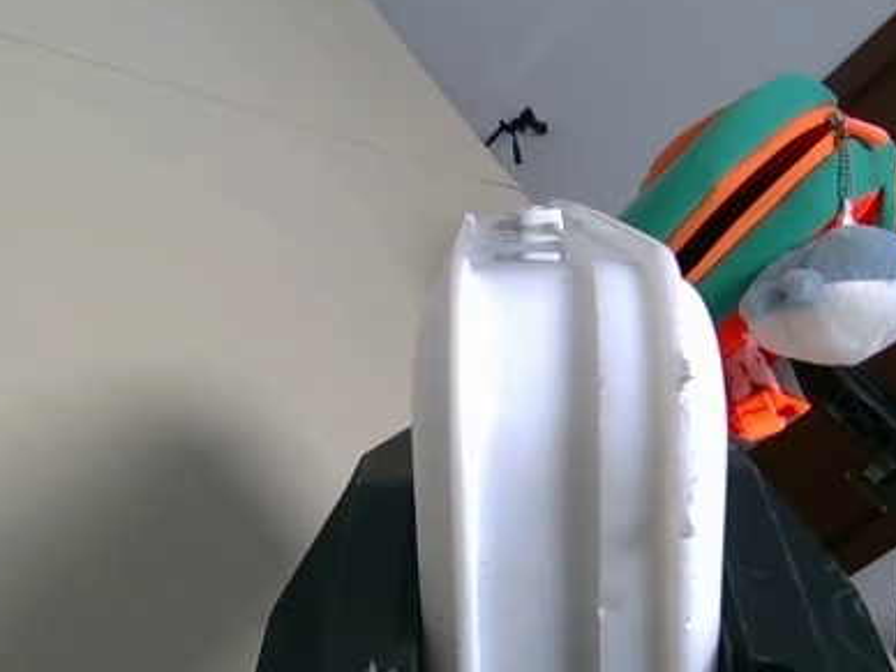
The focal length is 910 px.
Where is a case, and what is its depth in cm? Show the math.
Pixel: (562, 509)
Edge pixels: (416, 514), (723, 508)
Span in pixels = sqrt((723 - 416)^2 + (514 - 508)^2) = 307 px
True span: about 2.8 cm
Depth = focal length * true span / span in pixels = 910 * 2.8 / 307 = 8.3 cm
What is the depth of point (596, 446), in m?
0.082
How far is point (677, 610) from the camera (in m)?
0.081
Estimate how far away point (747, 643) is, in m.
0.082
